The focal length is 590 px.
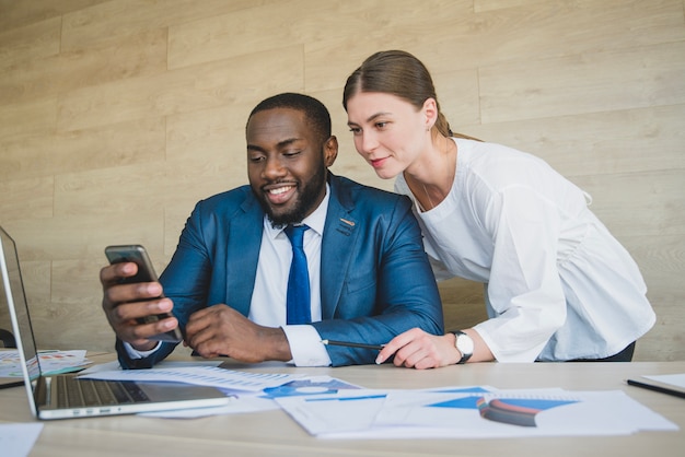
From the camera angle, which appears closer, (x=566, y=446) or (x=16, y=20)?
(x=566, y=446)

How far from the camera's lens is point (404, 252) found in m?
1.54

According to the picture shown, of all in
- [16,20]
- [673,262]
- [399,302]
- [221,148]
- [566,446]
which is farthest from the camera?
[16,20]

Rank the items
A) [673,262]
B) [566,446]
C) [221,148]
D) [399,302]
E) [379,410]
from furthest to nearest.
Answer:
1. [221,148]
2. [673,262]
3. [399,302]
4. [379,410]
5. [566,446]

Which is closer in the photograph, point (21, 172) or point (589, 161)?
point (589, 161)

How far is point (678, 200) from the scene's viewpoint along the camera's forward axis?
81.2 inches

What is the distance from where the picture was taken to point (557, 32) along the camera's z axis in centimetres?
224

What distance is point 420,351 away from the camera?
1.15m

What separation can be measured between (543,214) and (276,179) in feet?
2.32

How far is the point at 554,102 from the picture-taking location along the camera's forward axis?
2223 millimetres

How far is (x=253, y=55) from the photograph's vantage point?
2762 mm

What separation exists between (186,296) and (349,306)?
43cm

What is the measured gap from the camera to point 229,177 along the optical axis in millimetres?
2721

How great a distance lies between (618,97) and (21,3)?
10.5 feet

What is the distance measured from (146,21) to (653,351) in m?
2.75

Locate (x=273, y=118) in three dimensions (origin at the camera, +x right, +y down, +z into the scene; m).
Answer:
(-0.19, -0.31, 1.64)

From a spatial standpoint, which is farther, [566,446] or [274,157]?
[274,157]

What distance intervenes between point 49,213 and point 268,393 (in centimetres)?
274

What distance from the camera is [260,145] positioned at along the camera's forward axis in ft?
5.37

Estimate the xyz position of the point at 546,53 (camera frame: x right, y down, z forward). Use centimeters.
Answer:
(78, -67, 225)

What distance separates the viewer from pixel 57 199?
3.11 metres

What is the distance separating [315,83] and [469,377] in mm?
1895

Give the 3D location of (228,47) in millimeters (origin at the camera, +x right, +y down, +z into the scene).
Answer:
(-547, -866, 2824)
